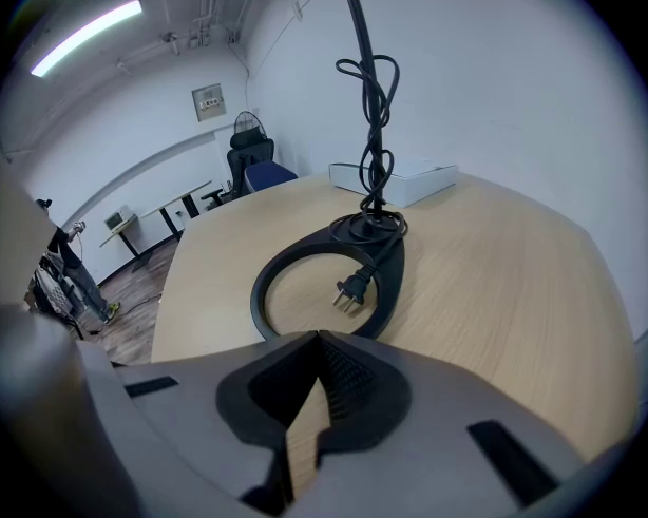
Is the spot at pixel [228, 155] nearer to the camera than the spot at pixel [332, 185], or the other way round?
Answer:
It looks like the spot at pixel [332, 185] is nearer.
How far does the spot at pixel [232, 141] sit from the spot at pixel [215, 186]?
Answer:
About 1512 mm, straight-line.
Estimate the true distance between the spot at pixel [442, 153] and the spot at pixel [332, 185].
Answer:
About 577 mm.
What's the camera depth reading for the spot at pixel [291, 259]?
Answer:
The depth is 196 mm.
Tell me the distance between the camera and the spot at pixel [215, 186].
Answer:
It's about 2313 mm away.
